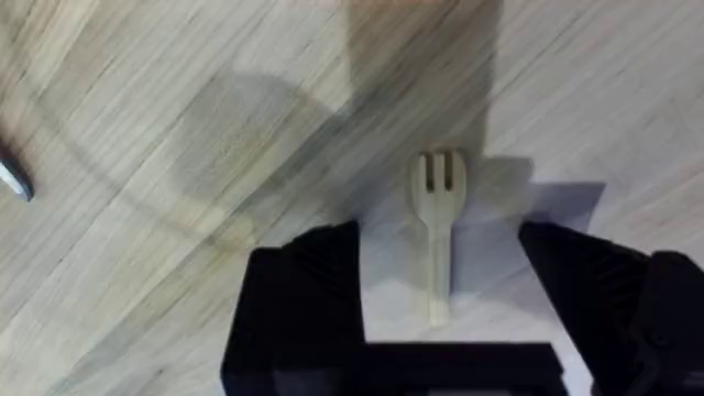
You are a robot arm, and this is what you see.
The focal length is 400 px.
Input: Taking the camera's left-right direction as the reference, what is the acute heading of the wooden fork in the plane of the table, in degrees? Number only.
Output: 85
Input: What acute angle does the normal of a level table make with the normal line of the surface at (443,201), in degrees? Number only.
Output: 5
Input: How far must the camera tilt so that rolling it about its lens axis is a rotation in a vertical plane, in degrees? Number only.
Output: 58
